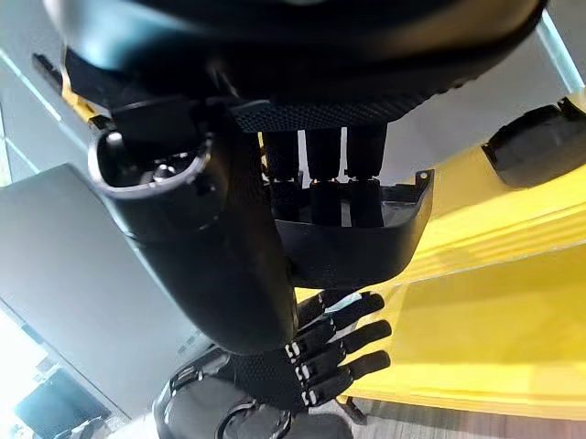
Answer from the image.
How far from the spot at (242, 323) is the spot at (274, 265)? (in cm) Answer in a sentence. I get 2.0cm.
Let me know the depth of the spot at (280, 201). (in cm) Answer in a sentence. The camera is 13.7cm from the spot at (280, 201).
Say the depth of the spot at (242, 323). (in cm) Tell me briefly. Around 8.1cm.
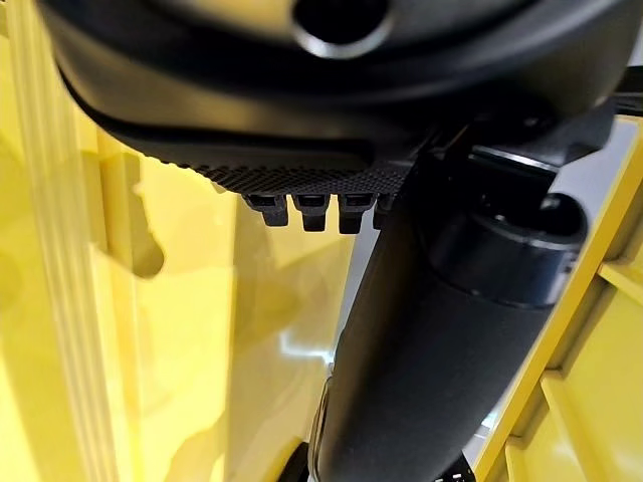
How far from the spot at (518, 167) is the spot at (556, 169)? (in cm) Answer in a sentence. I get 0.7cm.
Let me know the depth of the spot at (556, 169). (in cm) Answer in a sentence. The camera is 5.2cm from the spot at (556, 169).
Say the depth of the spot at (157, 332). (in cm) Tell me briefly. Around 19.4cm.
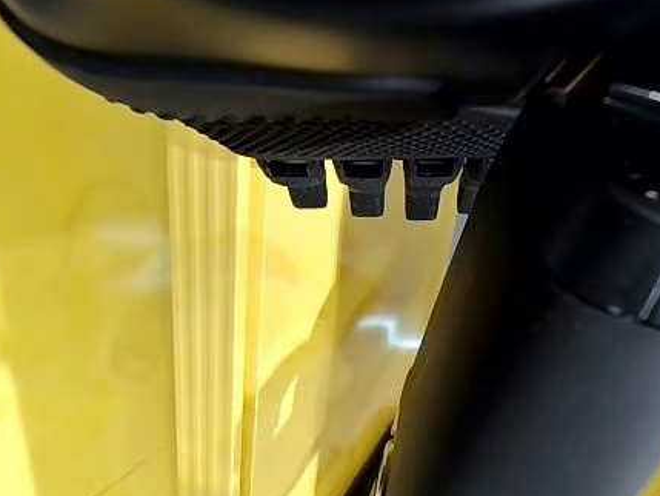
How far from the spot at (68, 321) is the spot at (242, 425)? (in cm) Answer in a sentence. I get 41.9cm.
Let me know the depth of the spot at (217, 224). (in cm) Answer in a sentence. The camera is 24.7cm from the spot at (217, 224).
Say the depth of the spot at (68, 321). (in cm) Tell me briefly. Around 62.4cm.
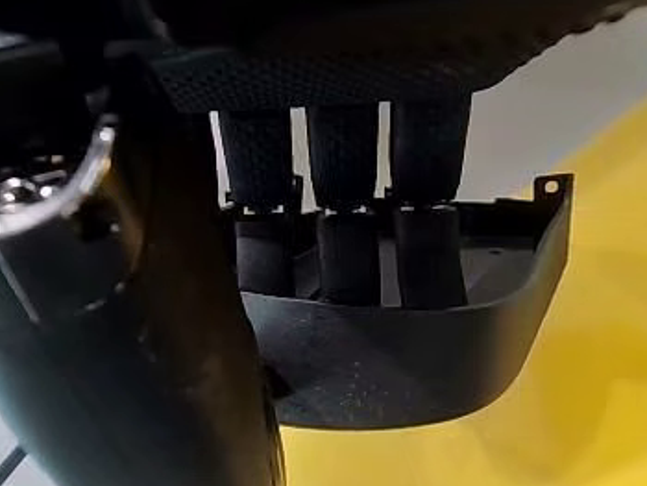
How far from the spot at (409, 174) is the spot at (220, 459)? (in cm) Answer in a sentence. I get 8.4cm.
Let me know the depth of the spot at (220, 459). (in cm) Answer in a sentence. The camera is 7.3cm from the spot at (220, 459).
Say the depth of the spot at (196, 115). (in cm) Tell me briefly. Around 7.0cm.
